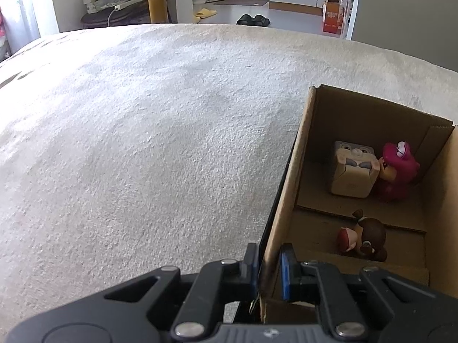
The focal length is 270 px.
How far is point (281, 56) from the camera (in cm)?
54.3
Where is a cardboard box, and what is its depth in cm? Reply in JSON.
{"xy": [457, 218], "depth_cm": 19.0}
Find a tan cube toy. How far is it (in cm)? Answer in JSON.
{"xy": [354, 174], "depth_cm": 24.9}
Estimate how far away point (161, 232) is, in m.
0.25
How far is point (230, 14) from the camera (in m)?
2.23
